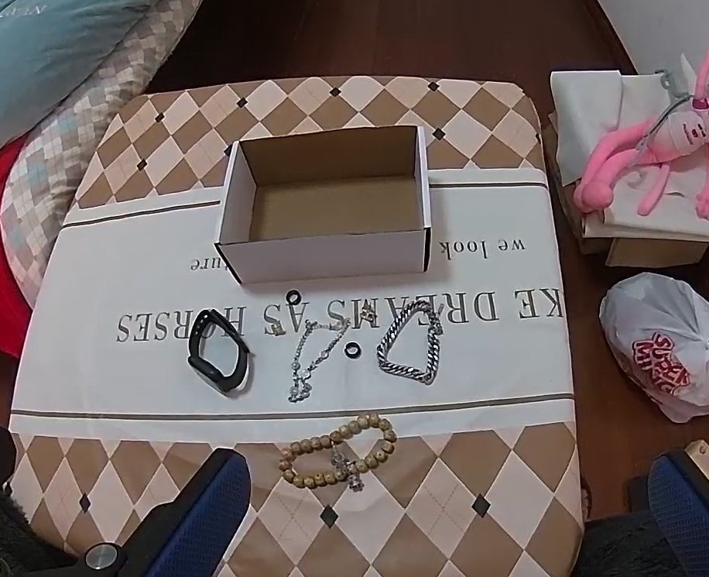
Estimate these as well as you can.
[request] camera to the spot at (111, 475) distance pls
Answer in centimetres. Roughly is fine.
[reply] 38 centimetres.
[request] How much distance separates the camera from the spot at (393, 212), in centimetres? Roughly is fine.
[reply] 47 centimetres.
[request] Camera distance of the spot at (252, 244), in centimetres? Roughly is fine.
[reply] 39 centimetres.
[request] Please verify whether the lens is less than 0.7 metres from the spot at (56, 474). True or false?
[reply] True.
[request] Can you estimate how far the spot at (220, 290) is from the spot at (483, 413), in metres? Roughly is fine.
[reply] 0.27 metres.
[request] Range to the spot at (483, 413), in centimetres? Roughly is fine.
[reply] 37 centimetres.
